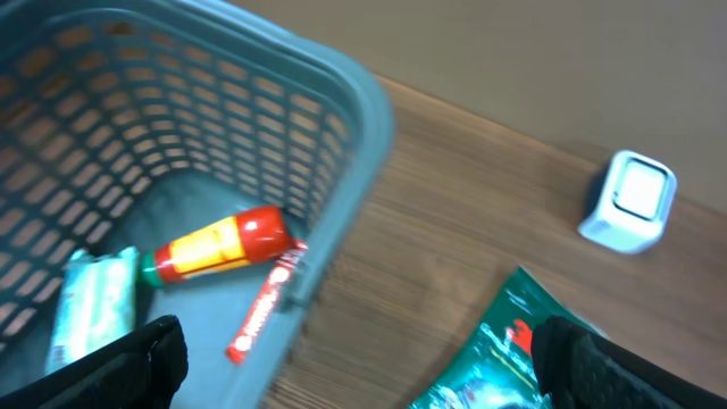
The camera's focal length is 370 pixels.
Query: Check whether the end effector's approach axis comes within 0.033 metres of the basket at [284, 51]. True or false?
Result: false
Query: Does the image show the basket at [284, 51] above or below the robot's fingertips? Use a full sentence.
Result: In the image, the basket at [284, 51] is above the robot's fingertips.
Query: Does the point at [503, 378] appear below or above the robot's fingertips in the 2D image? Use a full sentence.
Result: The point at [503, 378] appears below the robot's fingertips in the 2D image.
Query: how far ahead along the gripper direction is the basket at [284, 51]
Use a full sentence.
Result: Along the tool axis, the basket at [284, 51] sits beyond the tool tip by 0.224 metres.
